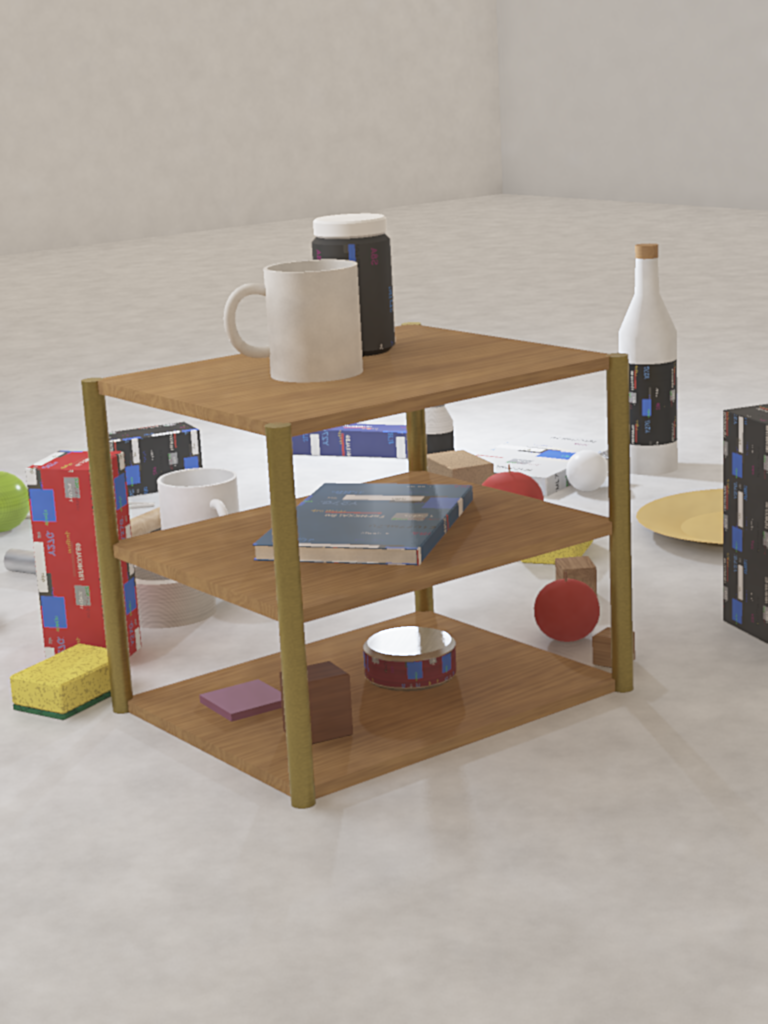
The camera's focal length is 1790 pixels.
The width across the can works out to 0.08 metres.
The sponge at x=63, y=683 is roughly 0.09 metres across.
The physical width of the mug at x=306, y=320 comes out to 0.11 metres.
